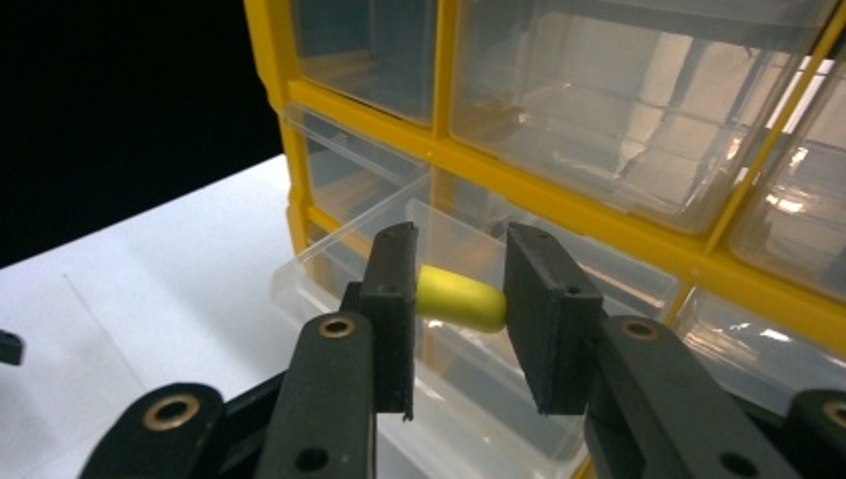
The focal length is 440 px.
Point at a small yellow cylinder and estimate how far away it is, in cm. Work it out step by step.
Location: (459, 300)
Edges: (455, 323), (466, 278)
Apparent size = sqrt((466 - 455)**2 + (323 - 278)**2) = 46 px
Actual size ~ 1.0 cm
Distance from the camera = focal length * actual size / apparent size = 440 * 1.0 / 46 = 9.6 cm
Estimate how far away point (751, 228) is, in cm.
13.6
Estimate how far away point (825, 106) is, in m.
0.12
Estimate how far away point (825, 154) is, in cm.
11.9
